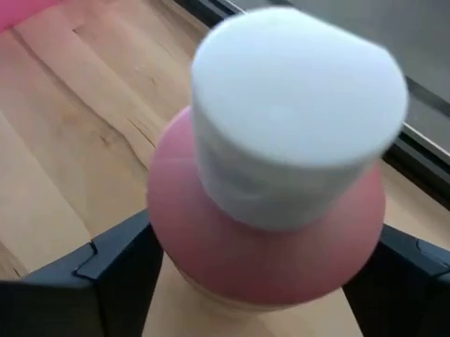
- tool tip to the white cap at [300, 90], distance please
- around 75 mm
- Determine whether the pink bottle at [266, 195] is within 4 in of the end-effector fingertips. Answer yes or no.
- yes
